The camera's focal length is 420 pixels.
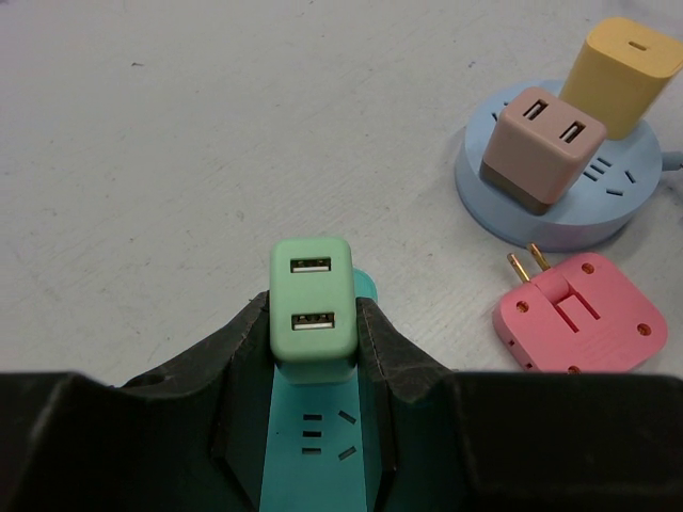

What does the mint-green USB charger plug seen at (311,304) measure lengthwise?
4.7 cm

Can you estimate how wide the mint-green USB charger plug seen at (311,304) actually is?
2.5 cm

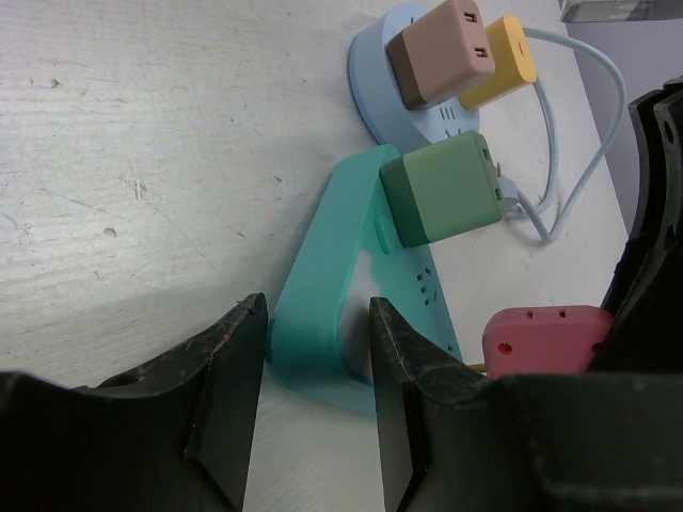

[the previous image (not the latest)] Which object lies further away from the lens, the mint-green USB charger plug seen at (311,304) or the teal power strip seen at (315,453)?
the teal power strip

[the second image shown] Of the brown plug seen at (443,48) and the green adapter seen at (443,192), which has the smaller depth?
the green adapter

